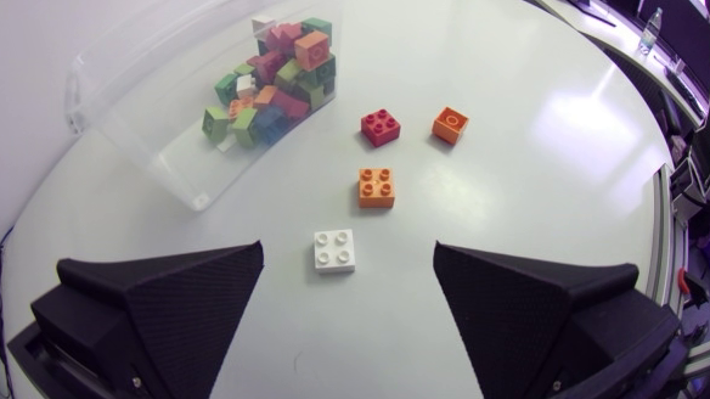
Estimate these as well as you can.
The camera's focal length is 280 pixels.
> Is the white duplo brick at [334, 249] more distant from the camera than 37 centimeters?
No.
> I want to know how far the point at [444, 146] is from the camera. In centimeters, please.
The camera is 29.2 centimeters from the point at [444, 146].
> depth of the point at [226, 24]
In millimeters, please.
It's about 137 millimeters away.
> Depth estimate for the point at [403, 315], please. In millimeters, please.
Maybe 210 millimeters.
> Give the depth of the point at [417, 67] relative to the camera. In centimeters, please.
Approximately 36.6 centimeters.
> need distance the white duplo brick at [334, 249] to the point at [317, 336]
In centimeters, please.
It comes to 7.4 centimeters.
